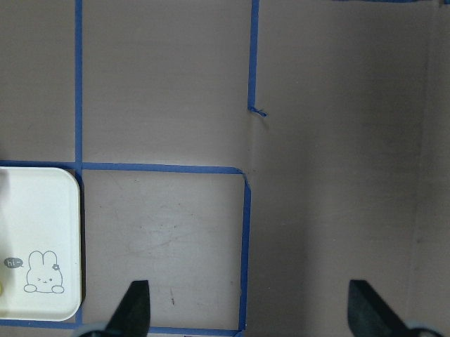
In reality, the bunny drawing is 1.9 in wide.
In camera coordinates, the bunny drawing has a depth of 18.7 in.
